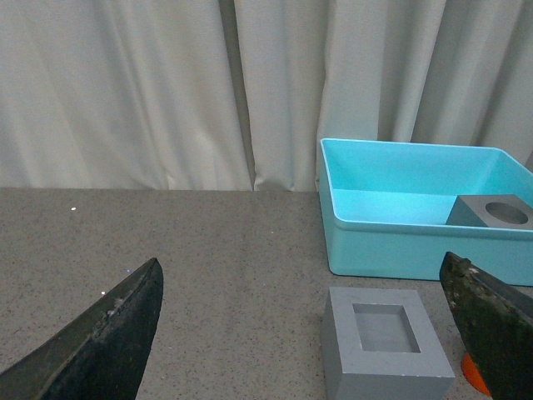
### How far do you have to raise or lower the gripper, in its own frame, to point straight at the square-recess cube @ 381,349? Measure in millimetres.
194 millimetres down.

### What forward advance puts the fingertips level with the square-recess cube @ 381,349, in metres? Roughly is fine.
0.11 metres.

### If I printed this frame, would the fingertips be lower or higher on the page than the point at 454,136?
Lower.

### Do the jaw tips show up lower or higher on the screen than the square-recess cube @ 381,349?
Higher.

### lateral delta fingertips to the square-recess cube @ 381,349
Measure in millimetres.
94 millimetres to the right.

